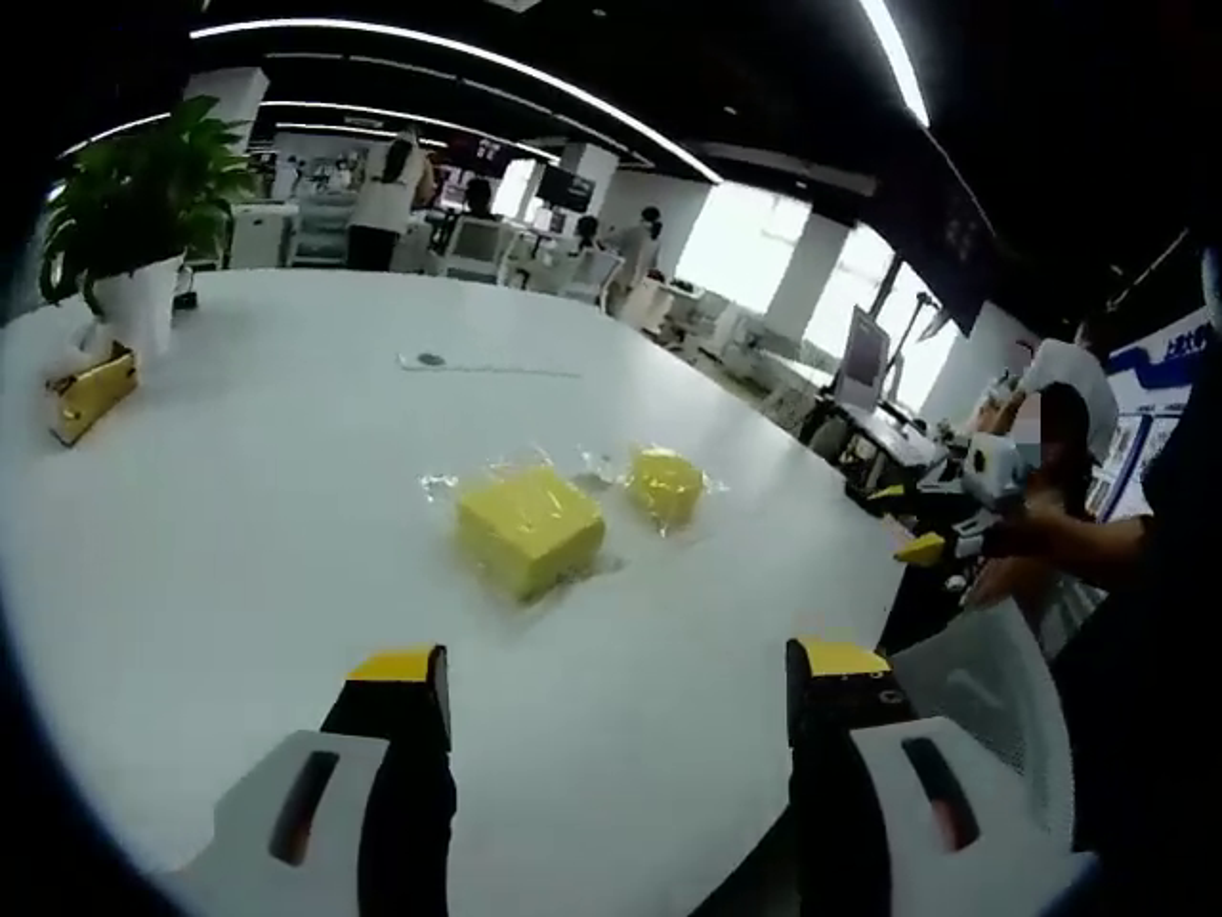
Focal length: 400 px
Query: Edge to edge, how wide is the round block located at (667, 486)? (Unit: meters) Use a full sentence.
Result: A gripper closing on the round block located at (667, 486) needs an opening of about 0.074 meters.
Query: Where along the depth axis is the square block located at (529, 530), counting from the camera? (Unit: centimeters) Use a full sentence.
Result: The estimated depth of the square block located at (529, 530) from the camera is 25.4 centimeters.
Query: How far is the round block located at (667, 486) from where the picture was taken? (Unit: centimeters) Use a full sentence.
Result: The round block located at (667, 486) is at a depth of 38.1 centimeters.
